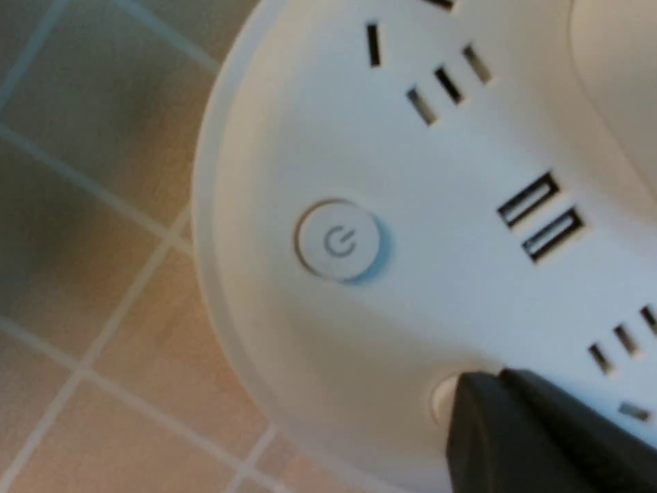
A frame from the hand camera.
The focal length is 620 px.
To place the power button near (339, 239) at the small round button near (441, 399), the robot would have to move it horizontally to the right in the image.
In image terms, the vertical direction the power button near (339, 239) must move to reach the small round button near (441, 399) is down.
